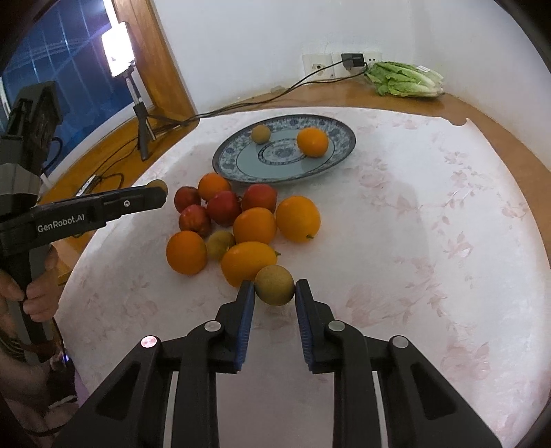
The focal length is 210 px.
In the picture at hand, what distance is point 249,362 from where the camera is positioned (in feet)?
0.386

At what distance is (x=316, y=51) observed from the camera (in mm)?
430

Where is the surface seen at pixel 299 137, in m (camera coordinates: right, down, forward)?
(0.027, -0.105, 0.222)

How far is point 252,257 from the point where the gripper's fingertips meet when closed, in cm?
2.7

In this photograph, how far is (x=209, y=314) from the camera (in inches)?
5.70

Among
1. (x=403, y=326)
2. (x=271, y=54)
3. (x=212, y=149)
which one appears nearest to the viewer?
(x=403, y=326)

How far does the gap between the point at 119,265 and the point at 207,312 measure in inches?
5.63

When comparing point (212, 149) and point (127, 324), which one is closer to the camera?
point (127, 324)

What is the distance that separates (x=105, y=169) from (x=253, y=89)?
0.532 metres

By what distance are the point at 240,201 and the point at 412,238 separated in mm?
150

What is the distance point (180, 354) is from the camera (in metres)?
0.064

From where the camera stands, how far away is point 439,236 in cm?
13.7

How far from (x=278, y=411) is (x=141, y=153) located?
532mm

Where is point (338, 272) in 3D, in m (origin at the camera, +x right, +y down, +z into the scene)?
(0.045, 0.029, 0.145)

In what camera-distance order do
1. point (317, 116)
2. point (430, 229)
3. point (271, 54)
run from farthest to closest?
point (271, 54)
point (317, 116)
point (430, 229)

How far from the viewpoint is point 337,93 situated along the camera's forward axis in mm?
403

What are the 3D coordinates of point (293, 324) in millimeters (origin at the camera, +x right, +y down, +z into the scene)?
(12, 61, 129)

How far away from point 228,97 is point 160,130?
0.716 feet

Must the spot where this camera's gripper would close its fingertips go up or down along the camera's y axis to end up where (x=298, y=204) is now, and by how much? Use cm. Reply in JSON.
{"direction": "up", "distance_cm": 5.6}

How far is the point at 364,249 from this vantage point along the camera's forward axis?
0.150m

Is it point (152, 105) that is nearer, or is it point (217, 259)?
point (217, 259)

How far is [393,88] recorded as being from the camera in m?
0.352

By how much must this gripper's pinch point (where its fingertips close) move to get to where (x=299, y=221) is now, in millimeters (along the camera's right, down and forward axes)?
(16, -43, 19)

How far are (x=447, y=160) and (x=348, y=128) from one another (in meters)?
0.134

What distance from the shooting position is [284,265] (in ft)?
0.517

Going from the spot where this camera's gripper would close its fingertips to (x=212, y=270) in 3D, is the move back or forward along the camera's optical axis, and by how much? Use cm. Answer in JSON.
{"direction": "forward", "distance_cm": 3.9}

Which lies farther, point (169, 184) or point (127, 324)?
point (169, 184)
